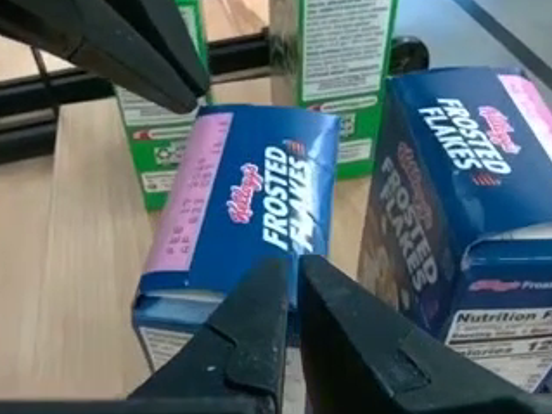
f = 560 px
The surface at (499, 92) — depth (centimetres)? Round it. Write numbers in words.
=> Sixteen centimetres.
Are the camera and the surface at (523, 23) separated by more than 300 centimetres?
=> No.
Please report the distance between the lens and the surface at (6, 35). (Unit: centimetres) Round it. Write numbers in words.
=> Fifteen centimetres.
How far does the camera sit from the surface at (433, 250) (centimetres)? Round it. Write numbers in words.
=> Fifteen centimetres.
